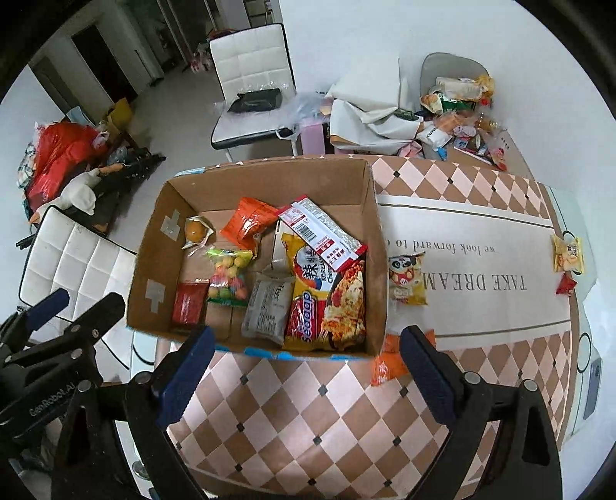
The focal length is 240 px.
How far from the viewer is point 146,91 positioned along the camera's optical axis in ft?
8.470

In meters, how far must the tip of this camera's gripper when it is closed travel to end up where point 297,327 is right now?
0.170

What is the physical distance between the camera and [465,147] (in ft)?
2.478

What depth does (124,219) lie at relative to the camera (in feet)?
4.774

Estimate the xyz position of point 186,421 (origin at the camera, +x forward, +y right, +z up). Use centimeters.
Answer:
(30.0, -20.6, -27.4)

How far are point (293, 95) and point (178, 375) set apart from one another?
1.305 metres

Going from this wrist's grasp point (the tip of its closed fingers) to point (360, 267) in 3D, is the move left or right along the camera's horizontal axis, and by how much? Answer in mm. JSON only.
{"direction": "right", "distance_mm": 73}

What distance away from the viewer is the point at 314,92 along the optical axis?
2.875ft

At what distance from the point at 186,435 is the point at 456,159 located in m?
1.160

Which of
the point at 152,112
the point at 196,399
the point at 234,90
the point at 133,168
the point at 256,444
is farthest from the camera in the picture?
the point at 152,112

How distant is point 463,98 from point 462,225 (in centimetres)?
76.8

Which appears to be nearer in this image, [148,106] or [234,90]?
[234,90]

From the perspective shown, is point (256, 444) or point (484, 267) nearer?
point (256, 444)

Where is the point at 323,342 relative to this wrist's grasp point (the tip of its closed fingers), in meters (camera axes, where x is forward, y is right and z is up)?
(0.165, 0.022, -0.068)

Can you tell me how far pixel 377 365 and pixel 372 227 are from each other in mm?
189

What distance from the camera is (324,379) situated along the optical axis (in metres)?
0.310

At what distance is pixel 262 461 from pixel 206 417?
116mm

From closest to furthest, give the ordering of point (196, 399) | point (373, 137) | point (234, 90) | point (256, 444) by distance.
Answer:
point (256, 444) → point (196, 399) → point (373, 137) → point (234, 90)

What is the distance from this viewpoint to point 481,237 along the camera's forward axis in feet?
1.160

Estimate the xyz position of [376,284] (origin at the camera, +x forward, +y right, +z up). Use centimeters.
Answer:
(27.2, 8.3, -2.6)

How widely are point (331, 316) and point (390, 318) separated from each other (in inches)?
3.97

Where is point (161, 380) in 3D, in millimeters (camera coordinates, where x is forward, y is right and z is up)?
(65, -52, -43)

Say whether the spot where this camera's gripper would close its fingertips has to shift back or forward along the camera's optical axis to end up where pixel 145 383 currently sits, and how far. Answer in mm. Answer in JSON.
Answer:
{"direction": "back", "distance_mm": 67}

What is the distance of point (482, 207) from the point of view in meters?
0.374

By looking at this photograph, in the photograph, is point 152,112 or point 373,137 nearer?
point 373,137

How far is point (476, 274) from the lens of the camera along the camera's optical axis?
0.333m

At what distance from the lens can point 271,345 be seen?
323 mm
